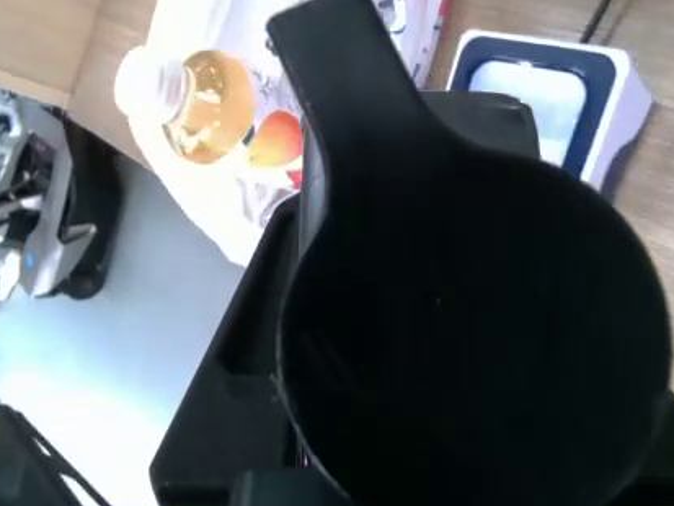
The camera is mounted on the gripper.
Tell me how far it is between point x=5, y=394 and point x=167, y=263. Report lengths in meters.
1.12
Kindly provide the distance between point x=59, y=317 and point x=75, y=141. Report lengths in meters.
0.72
Is point x=178, y=283 or is point x=5, y=394 the farther one from the camera?
point x=5, y=394
checking depth order, point x=59, y=317 or point x=64, y=186 nearer the camera?
point x=64, y=186
Could you work out the distance between point x=183, y=355 and point x=178, y=283? Report lengths in meters.
0.22
Give the depth of point x=183, y=355 relative to the camera. Report lengths in meters.
1.62
